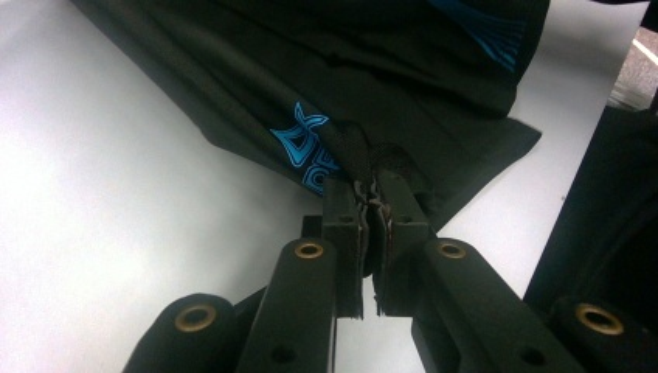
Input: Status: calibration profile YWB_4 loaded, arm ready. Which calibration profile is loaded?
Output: YWB_4
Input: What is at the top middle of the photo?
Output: It is a piece of black fabric with blue markings, probably a garment.
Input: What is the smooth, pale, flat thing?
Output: It is a white surface, like a tabletop.
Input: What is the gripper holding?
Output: The gripper is pinching a fold of dark cloth between its jaws.
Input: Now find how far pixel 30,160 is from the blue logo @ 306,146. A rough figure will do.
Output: 17cm
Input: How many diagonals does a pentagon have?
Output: A pentagon has five diagonals.
